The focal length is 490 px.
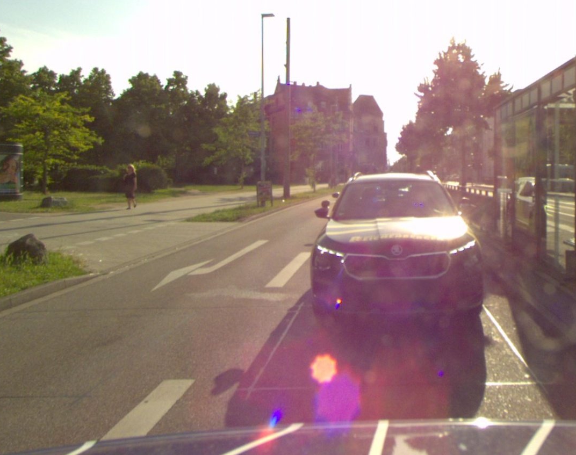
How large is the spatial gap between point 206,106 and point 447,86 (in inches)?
1996

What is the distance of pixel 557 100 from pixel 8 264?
8.65 metres

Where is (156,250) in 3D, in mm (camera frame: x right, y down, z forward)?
(-2758, 443, 11912)

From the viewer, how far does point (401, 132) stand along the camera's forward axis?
3422 centimetres

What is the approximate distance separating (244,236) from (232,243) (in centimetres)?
118

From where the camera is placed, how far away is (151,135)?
59.2 meters

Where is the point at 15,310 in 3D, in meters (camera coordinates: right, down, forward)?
(-3.21, 0.97, 6.97)

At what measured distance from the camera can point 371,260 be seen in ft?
14.3

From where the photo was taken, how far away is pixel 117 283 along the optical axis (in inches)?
344

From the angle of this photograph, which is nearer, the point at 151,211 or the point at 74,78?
the point at 151,211

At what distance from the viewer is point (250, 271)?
29.6 feet

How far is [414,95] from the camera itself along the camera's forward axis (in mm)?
15671

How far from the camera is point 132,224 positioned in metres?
16.1

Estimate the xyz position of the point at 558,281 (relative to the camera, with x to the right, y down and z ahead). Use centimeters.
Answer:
(363, 74, 604)

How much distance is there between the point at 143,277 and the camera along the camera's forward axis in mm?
9058

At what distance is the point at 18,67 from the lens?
4402 centimetres

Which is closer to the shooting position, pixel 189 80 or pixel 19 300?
pixel 19 300

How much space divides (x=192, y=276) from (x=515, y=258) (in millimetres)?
5381

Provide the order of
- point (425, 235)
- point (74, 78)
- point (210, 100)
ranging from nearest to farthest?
1. point (425, 235)
2. point (74, 78)
3. point (210, 100)

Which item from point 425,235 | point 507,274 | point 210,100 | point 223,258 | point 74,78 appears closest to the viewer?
point 425,235

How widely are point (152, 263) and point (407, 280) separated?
23.1 ft

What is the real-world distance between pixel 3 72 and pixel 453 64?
3897cm

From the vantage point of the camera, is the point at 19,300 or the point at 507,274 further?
the point at 19,300
